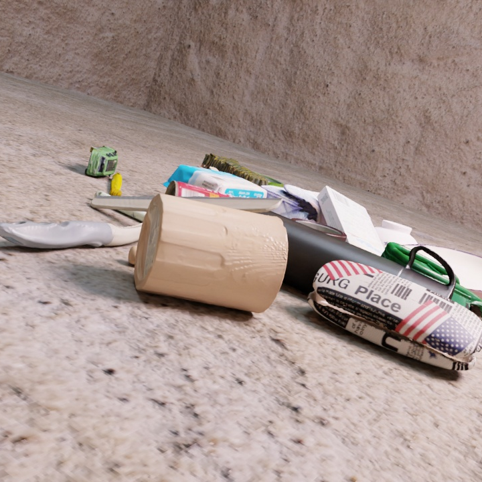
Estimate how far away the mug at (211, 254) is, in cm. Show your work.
Opposite edges: (138, 239), (286, 268)
Physical size across the line of sight: about 12.8 cm
Apparent size = sqrt((286 - 138)^2 + (268 - 239)^2) = 151 px
Focal length: about 610 px
Distance from the camera = focal length * physical size / apparent size = 610 * 12.8 / 151 = 51.7 cm
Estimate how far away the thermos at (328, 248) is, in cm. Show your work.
Opposite edges: (264, 214), (454, 286)
Physical size across the line of sight: about 21.4 cm
Apparent size = sqrt((454 - 264)^2 + (286 - 214)^2) = 203 px
Distance from the camera = focal length * physical size / apparent size = 610 * 21.4 / 203 = 64.3 cm
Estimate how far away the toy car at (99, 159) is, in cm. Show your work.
Opposite edges: (88, 161), (117, 161)
Physical size across the line of sight: about 4.4 cm
Apparent size = 117 - 88 = 29 px
Distance from the camera = focal length * physical size / apparent size = 610 * 4.4 / 29 = 92.6 cm
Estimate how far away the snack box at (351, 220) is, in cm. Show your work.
Opposite edges: (318, 193), (384, 248)
Physical size across the line of sight: about 12.5 cm
Apparent size = sqrt((384 - 318)^2 + (248 - 193)^2) = 86 px
Distance from the camera = focal length * physical size / apparent size = 610 * 12.5 / 86 = 88.7 cm
